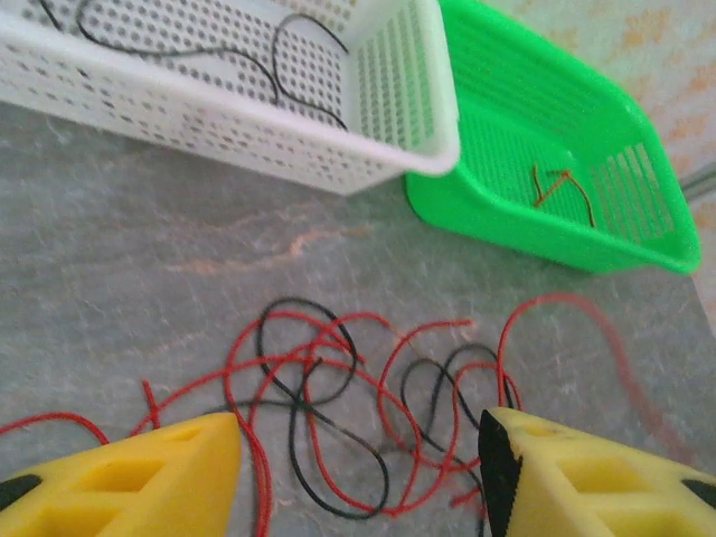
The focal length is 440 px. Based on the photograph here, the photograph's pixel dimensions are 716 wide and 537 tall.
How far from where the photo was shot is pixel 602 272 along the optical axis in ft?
1.745

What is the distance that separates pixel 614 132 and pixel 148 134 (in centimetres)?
56.9

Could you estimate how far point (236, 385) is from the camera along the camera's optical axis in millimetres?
287

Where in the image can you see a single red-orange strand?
(566, 175)

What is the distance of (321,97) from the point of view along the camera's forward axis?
420mm

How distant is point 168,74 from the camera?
0.743 feet

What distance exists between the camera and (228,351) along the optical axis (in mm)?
293

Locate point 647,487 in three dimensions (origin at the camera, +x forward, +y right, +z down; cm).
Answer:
(6.1, 4.1, 3.1)

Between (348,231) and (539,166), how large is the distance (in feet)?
1.073

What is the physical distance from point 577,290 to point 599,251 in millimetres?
91

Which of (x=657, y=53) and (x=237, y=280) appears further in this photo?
(x=657, y=53)

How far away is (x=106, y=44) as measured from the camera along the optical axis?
328mm

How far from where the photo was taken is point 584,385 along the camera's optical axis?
454 mm

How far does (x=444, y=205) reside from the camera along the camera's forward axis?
384 mm

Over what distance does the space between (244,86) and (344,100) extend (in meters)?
0.102

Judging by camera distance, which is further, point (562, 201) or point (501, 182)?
point (562, 201)

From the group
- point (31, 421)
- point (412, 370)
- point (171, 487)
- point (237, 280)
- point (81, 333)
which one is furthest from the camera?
point (412, 370)

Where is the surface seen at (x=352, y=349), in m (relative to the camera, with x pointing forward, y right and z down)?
(0.333, 0.000, 0.060)
